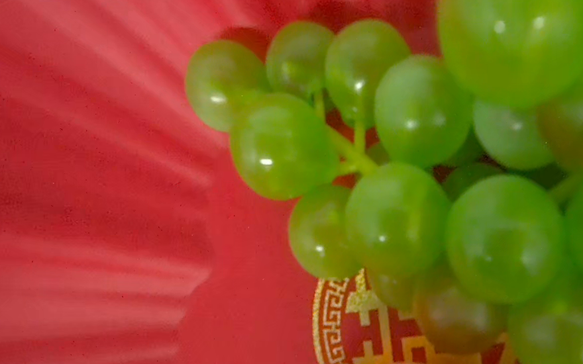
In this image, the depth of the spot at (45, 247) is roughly 0.121 m.
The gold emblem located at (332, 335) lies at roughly 0.110 m from the camera.
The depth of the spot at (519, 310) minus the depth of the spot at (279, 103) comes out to -0.024 m.
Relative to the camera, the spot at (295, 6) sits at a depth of 0.113 m.
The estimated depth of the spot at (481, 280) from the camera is 0.063 m.
